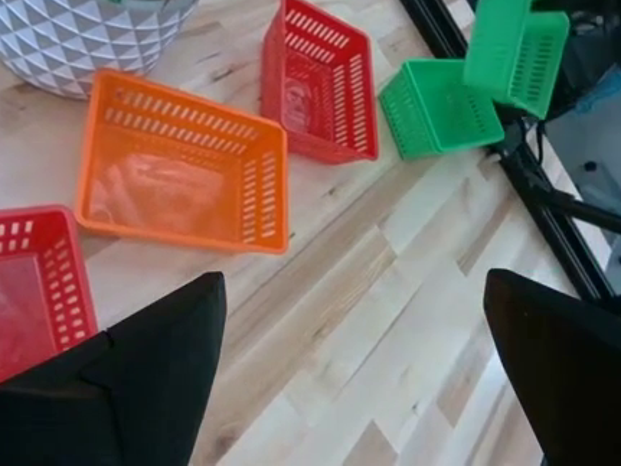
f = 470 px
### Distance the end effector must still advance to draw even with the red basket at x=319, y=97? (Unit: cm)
44.2 cm.

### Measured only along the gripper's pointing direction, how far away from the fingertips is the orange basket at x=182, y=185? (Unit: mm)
Approximately 278 mm.

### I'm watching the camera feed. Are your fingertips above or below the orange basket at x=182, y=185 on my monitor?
In the photo, the fingertips are below the orange basket at x=182, y=185.

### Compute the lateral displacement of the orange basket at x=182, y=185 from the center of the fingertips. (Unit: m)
My estimate is 0.120 m left.

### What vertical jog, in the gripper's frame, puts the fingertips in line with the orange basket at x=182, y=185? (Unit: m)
Move the gripper 0.058 m down.

